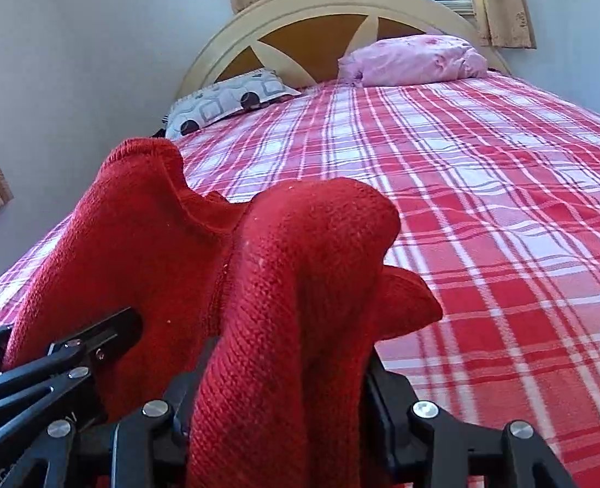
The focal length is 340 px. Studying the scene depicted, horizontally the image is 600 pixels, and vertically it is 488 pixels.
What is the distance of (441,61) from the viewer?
105.3 cm

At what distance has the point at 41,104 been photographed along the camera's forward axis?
1.309 meters

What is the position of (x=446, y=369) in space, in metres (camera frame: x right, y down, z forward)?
(0.089, 0.075, 0.179)

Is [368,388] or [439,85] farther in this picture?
[439,85]

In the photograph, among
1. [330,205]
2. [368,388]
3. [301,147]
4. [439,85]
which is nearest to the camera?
[368,388]

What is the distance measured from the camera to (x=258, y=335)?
0.081 meters

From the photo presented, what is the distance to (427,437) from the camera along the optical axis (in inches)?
2.60

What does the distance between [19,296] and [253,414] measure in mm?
620

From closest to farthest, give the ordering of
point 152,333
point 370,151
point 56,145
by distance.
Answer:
1. point 152,333
2. point 370,151
3. point 56,145

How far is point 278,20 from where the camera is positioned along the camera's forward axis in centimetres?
141.4

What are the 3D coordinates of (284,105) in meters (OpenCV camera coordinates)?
(-0.053, -0.519, 1.187)

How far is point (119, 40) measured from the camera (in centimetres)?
155.9

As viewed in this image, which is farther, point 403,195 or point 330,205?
point 403,195

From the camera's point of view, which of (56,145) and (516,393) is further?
(56,145)

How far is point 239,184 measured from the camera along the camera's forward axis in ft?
1.819

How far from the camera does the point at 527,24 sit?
1.124 m

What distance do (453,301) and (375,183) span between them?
9.34 inches

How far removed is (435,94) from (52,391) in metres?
1.037

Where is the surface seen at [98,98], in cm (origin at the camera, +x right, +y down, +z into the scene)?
(-129.7, -95.9, 174.3)

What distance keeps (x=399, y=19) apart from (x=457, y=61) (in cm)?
48.2

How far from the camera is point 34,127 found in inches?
50.27

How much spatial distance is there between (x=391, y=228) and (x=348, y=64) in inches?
53.51

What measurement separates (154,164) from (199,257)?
0.062 metres
